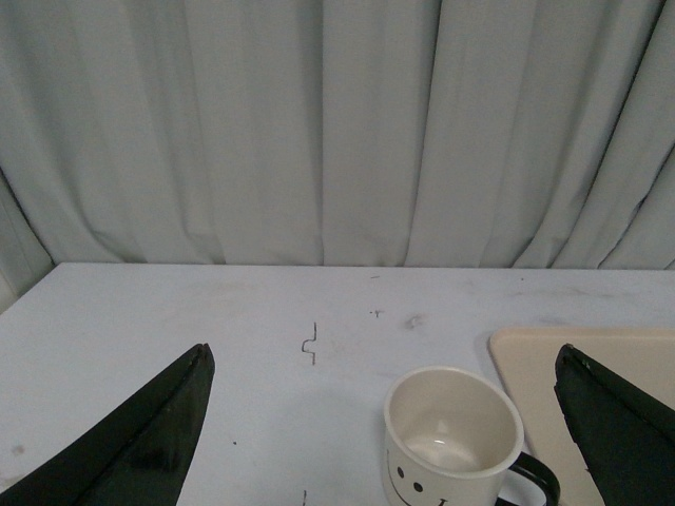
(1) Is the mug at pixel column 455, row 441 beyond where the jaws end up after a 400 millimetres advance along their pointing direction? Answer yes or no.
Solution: No.
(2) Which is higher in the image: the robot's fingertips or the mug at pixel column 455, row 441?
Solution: The robot's fingertips.
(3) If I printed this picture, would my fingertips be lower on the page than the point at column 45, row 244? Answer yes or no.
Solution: Yes.
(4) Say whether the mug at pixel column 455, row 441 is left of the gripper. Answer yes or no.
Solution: No.
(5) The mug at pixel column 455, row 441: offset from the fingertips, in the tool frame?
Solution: 96 millimetres to the right, then 257 millimetres down, then 164 millimetres forward.
